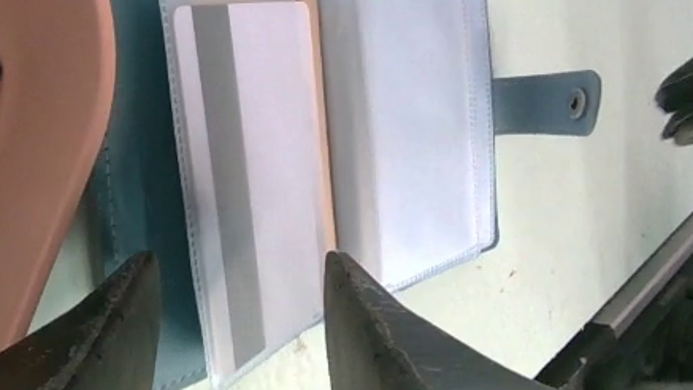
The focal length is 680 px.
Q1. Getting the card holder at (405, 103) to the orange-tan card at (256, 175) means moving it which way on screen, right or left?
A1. left

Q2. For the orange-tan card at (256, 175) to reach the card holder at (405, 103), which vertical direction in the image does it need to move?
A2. up

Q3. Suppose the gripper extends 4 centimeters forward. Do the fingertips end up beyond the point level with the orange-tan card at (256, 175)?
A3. yep

